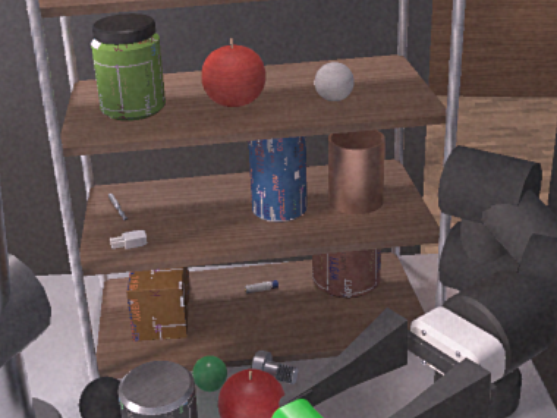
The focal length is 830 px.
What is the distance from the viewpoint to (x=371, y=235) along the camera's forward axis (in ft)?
3.086

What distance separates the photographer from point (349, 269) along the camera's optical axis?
105.7 cm

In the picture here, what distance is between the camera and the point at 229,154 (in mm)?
1489

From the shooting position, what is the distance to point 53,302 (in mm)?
1109

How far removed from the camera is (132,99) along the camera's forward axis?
86.1 centimetres

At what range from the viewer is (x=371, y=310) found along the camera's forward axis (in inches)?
41.85

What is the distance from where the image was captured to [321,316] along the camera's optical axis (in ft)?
3.461

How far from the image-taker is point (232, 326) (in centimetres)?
104.1

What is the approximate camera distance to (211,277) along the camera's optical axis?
1.134 meters

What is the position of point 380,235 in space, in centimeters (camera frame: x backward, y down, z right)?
(-94.0, 2.9, 11.4)
